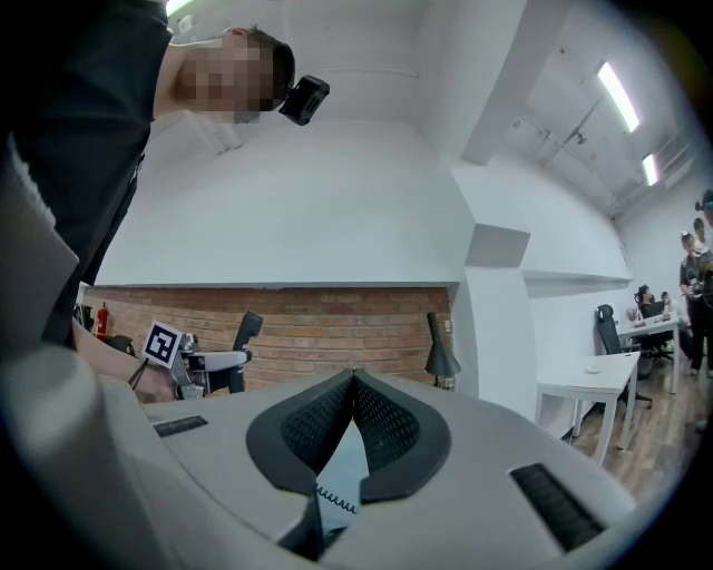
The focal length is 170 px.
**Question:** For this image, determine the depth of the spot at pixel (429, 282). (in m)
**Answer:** 0.761 m.

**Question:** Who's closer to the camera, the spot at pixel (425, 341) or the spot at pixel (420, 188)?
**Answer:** The spot at pixel (425, 341).

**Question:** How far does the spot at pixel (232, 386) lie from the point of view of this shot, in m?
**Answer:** 0.229 m.

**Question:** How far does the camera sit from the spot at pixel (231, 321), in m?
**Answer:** 0.806 m.

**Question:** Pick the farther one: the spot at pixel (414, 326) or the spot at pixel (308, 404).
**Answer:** The spot at pixel (414, 326).

